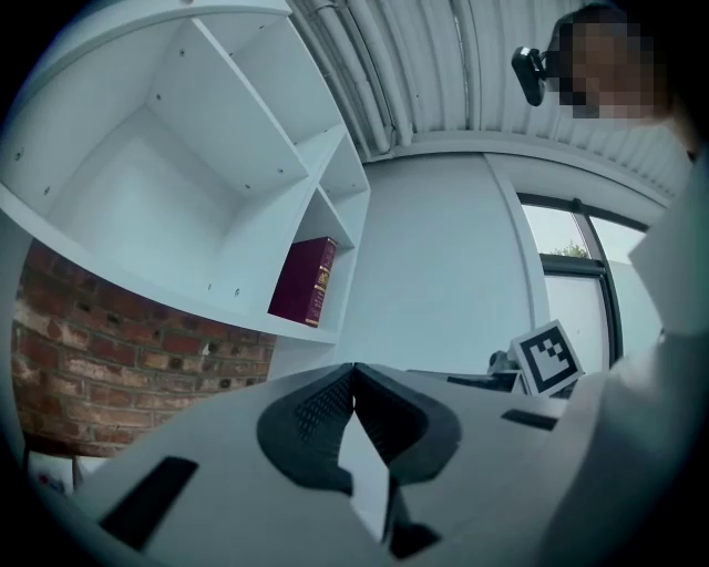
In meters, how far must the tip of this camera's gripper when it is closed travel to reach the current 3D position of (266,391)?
0.067

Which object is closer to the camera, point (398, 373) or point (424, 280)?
point (398, 373)

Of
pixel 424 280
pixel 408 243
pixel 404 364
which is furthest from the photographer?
pixel 408 243

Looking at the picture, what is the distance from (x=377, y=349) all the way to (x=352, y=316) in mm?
205

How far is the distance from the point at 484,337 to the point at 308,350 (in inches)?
27.54

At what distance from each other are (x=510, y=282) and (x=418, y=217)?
60.3 cm

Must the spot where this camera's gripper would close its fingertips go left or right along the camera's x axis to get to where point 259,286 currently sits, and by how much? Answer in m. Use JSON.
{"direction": "left", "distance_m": 0.153}

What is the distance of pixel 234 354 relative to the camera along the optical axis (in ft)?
1.475

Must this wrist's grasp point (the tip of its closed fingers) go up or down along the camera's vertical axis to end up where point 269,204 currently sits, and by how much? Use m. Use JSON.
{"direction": "up", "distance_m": 0.230}

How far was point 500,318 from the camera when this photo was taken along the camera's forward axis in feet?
1.913

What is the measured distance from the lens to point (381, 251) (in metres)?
0.915

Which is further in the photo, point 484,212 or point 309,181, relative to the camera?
point 484,212

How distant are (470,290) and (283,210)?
788 mm

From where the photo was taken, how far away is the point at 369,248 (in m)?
0.951

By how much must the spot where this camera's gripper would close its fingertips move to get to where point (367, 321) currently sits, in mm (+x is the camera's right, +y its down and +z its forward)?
(57, 136, 687)

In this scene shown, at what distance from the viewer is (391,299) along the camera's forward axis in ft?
2.608

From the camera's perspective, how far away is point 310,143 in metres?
0.424

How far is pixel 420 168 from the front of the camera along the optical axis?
108.4 cm

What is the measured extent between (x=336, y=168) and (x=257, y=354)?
769 millimetres

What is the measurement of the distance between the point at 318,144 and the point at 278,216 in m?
0.291

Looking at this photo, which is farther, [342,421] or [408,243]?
[408,243]

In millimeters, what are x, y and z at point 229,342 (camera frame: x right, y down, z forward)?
(-387, 188, 437)

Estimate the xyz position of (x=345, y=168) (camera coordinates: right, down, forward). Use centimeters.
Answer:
(-3.4, -44.5, 57.7)

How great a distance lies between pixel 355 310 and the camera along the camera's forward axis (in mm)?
842

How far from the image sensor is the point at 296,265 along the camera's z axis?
42.3cm

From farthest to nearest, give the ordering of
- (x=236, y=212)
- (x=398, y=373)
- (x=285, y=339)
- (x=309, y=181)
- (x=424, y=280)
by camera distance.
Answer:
1. (x=424, y=280)
2. (x=285, y=339)
3. (x=236, y=212)
4. (x=309, y=181)
5. (x=398, y=373)

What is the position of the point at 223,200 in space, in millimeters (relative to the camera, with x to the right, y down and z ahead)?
(-342, -215, 347)
